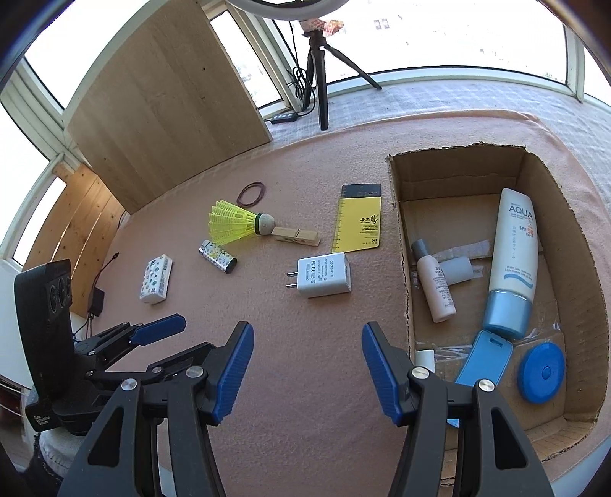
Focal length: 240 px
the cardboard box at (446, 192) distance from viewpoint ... 8 inches
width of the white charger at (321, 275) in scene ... 2 inches
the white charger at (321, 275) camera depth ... 8 inches
